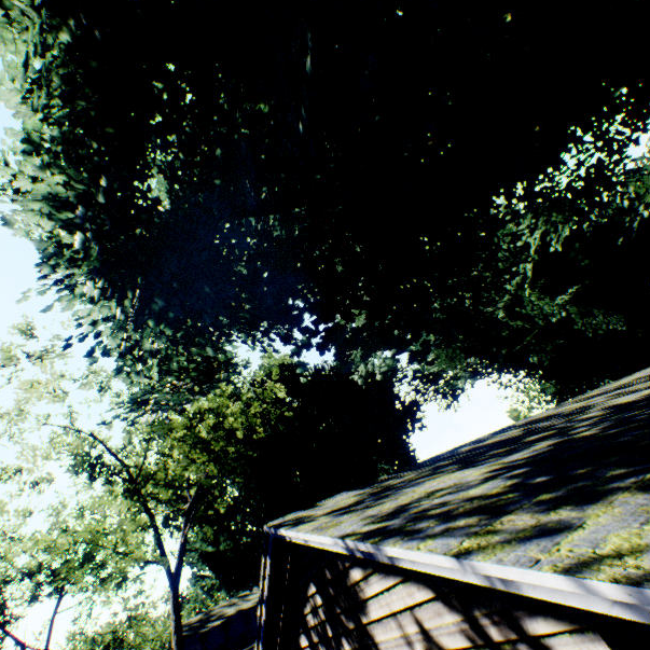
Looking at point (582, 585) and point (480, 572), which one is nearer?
point (582, 585)

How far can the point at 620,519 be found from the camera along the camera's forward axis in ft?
7.20

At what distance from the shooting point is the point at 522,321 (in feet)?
87.3

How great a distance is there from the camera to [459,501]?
3840 millimetres

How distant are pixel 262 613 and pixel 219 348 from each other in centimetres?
922

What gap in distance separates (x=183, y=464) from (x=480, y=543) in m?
27.4

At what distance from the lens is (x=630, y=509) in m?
2.28

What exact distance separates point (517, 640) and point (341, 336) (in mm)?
5988

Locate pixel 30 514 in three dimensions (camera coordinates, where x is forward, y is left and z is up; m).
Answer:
(17.90, 15.37, -9.91)

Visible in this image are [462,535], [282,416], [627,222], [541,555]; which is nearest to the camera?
[541,555]

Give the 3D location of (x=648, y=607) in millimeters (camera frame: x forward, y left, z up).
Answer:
(1578, -1493, -1306)

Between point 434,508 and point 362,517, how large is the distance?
3.78 ft

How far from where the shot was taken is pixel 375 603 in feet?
15.1

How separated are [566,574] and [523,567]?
10.3 inches

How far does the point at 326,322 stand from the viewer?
27.0 feet

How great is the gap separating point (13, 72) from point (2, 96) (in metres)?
4.53

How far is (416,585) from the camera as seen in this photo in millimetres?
3829

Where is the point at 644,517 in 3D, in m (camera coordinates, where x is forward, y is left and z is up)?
(2.11, -1.96, -1.19)

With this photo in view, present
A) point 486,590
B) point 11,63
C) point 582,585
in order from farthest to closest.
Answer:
point 11,63 → point 486,590 → point 582,585

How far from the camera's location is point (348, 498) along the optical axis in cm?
668

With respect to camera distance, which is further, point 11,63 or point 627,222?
point 627,222

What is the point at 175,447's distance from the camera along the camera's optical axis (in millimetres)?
19225
